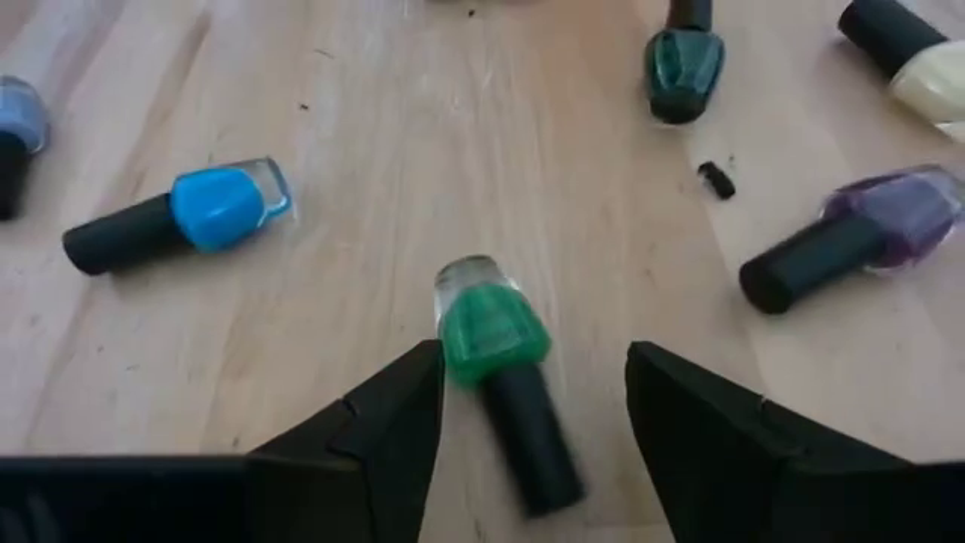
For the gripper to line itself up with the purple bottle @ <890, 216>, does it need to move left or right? right
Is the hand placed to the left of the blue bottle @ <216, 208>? no
